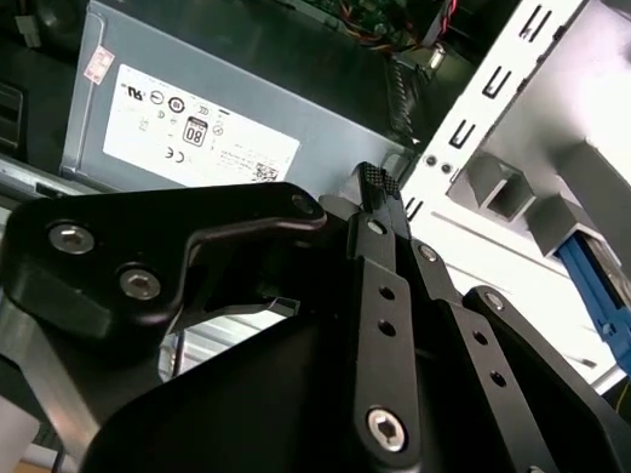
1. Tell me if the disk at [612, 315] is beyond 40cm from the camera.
No
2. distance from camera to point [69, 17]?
Approximately 32.8cm
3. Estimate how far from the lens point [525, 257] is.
Approximately 41.7cm
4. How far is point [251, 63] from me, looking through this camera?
Approximately 19.7cm
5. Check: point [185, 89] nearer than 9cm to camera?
No
